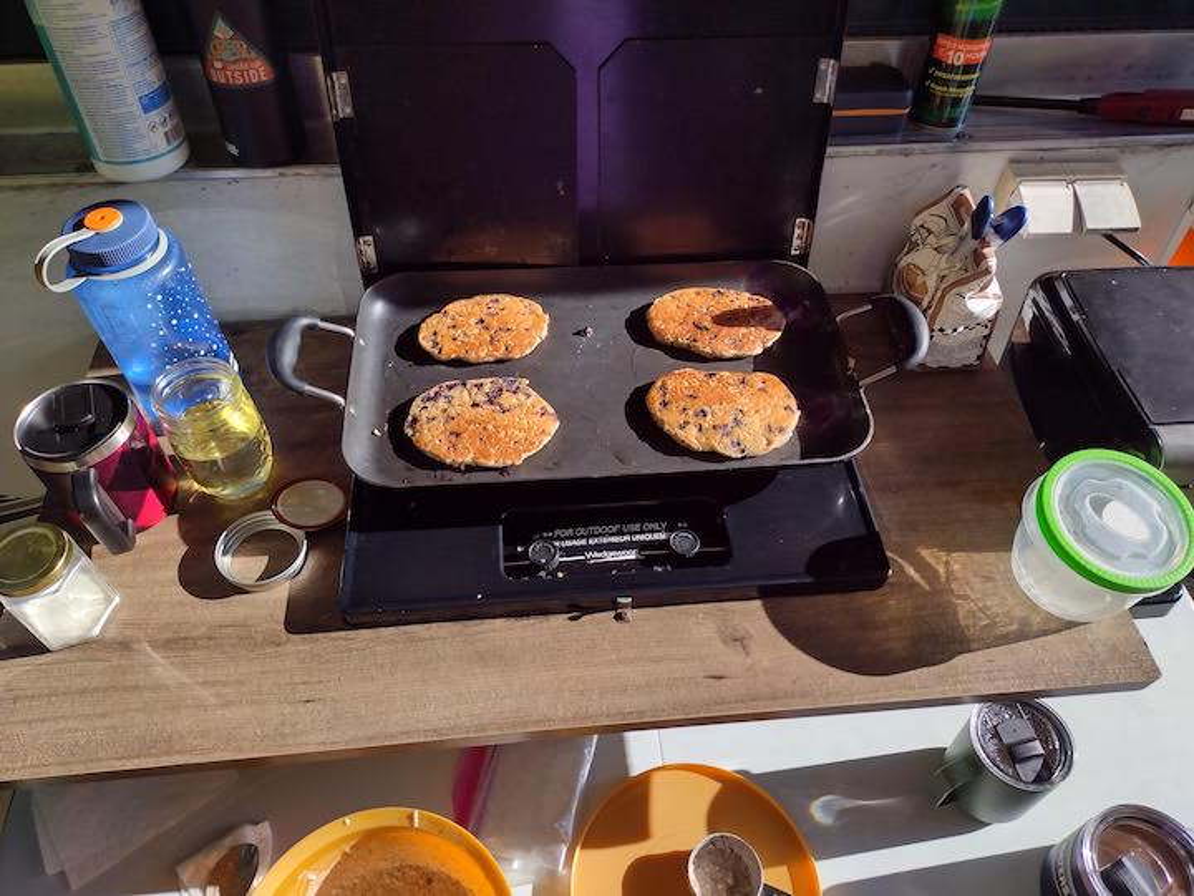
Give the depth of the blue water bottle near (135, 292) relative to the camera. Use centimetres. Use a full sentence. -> The camera sees the blue water bottle near (135, 292) at a depth of 100.9 cm.
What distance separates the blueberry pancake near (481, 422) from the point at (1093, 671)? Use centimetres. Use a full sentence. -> Between the blueberry pancake near (481, 422) and the point at (1093, 671), the distance is 49.5 cm.
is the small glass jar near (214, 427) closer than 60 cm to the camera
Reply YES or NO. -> NO
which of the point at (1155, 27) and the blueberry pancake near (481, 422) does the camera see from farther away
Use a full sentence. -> Between the point at (1155, 27) and the blueberry pancake near (481, 422), the more distant from the lens is the point at (1155, 27).
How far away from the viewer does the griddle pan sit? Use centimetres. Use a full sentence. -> From the look of it, the griddle pan is 106.2 cm from the camera.
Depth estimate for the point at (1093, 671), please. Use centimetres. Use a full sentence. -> From the look of it, the point at (1093, 671) is 94.5 cm from the camera.
